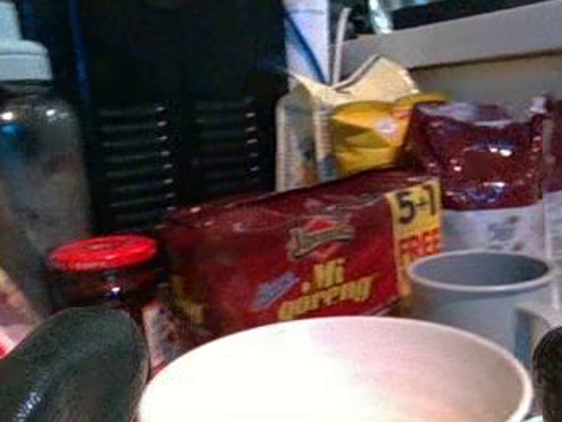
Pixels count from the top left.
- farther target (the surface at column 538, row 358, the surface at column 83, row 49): surface at column 83, row 49
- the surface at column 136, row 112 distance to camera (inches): 21
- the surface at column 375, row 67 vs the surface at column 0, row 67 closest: surface at column 0, row 67
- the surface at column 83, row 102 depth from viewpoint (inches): 20
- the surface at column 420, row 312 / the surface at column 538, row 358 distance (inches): 11
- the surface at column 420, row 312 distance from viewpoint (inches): 14
